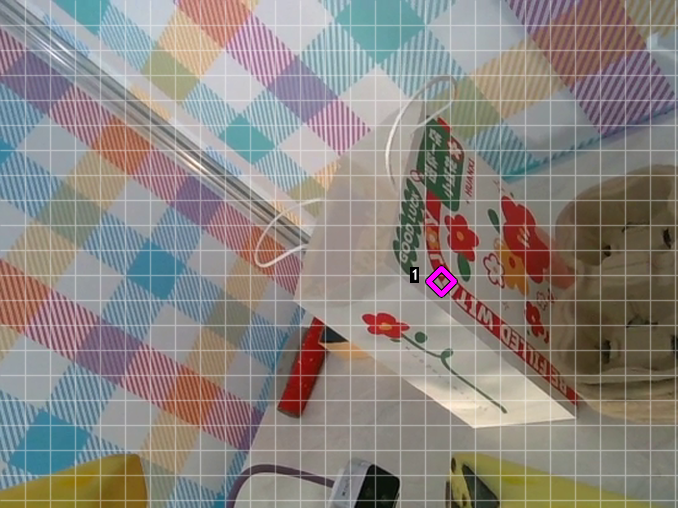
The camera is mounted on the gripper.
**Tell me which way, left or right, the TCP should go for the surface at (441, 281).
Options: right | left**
right

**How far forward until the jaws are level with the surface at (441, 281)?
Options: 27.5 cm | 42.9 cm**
27.5 cm

